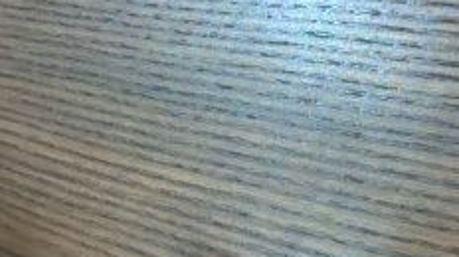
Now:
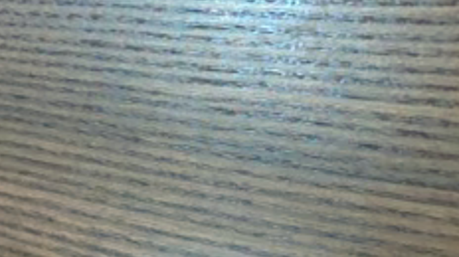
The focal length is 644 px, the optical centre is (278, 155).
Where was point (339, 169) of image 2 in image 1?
out of view
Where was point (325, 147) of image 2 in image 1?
out of view
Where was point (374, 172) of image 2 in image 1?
out of view
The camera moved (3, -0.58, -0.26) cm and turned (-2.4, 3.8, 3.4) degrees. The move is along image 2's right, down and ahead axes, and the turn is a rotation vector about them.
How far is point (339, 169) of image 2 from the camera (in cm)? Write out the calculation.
Same point in image 1: out of view, so can't triangulate
Depth by eye ≈ 9.6 cm
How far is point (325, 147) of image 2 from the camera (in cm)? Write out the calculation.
Same point in image 1: out of view, so can't triangulate
Depth by eye ≈ 9.6 cm
